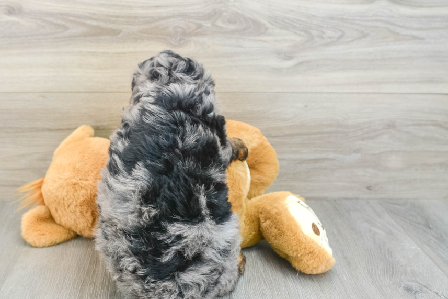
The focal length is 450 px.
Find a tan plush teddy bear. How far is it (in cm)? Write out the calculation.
Location: (244, 198)
Edges: (24, 185), (314, 214)
Size in the image = sqrt((314 - 24)^2 + (214 - 185)^2) = 291 px
Actual size ≈ 37.0 cm
Depth = focal length * actual size / size in the image = 450 * 37.0 / 291 = 57.2 cm
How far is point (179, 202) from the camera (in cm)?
42.8
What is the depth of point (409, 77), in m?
0.643
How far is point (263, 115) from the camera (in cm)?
65.4
